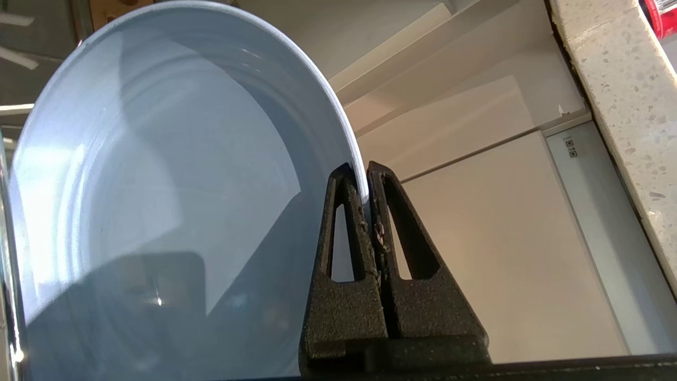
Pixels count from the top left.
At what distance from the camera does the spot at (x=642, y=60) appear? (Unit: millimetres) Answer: 217
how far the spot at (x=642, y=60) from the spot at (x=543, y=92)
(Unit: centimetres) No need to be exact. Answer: 6
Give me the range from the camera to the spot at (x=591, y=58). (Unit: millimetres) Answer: 236
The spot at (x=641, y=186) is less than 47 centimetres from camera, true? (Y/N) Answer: Y
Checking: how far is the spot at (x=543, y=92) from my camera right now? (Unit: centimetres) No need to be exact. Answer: 27
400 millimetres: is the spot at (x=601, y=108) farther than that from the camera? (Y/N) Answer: N
